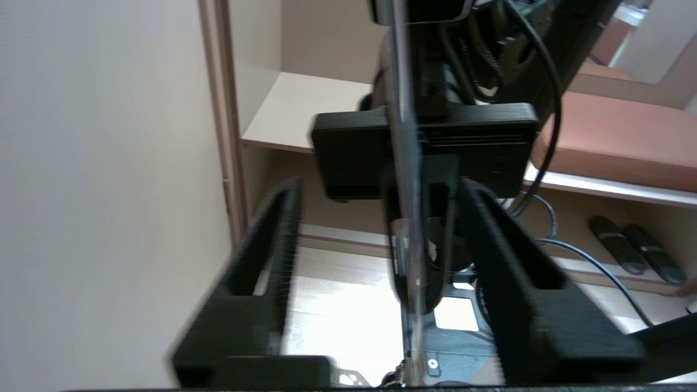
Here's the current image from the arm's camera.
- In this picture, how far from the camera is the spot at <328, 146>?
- 204mm
